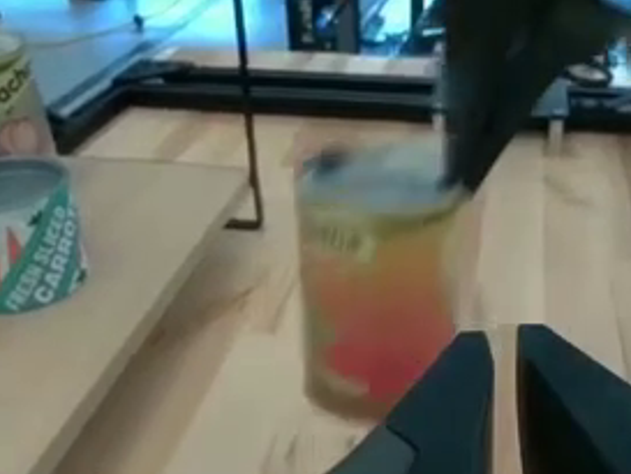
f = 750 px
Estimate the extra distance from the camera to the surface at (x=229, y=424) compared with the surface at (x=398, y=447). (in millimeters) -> The gap is 320 mm.
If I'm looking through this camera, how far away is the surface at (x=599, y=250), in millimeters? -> Maybe 495 mm.
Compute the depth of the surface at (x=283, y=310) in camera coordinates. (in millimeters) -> It's about 466 mm away.
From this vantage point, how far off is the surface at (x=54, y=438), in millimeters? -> 330 mm from the camera.
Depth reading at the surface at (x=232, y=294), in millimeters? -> The camera is 484 mm from the surface at (x=232, y=294).
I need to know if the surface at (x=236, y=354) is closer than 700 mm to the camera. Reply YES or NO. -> YES
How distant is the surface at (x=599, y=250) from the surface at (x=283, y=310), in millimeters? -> approx 219 mm
